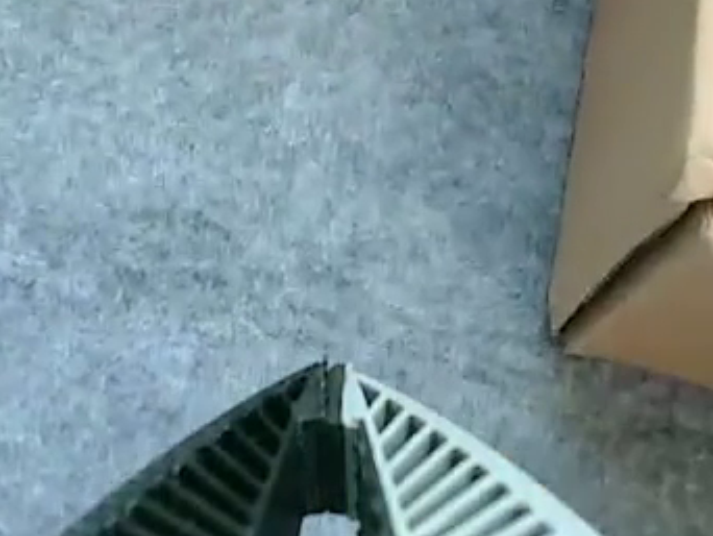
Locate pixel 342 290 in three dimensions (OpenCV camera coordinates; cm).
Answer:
(-0.3, 0.4, 18.0)

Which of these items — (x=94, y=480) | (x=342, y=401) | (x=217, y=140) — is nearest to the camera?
(x=342, y=401)

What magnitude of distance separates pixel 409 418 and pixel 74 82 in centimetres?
11.4

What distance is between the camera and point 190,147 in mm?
188

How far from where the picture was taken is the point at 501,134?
19.6 cm

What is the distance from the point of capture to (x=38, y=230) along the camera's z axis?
17.9 cm

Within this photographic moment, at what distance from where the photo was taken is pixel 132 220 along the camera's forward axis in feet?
0.595

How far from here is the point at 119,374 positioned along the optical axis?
0.170 meters

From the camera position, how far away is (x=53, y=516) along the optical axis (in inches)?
6.30

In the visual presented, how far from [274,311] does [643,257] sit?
71 millimetres

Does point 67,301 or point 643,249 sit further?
point 67,301

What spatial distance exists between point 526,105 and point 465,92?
13 mm

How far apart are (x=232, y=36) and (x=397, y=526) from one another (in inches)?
5.11

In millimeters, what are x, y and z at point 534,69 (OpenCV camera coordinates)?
(39, -43, 202)

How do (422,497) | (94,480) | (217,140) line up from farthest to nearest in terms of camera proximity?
(217,140) → (94,480) → (422,497)

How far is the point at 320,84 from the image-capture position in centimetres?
19.5

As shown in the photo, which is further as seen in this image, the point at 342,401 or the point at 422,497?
the point at 342,401

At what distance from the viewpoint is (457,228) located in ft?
0.614

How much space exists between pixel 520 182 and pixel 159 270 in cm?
7.4

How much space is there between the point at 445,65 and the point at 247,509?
12.4 centimetres

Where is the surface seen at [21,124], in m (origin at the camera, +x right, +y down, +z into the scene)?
(-0.065, -0.028, 0.186)

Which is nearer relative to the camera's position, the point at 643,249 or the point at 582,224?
the point at 643,249

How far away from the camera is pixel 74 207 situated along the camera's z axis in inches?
7.13
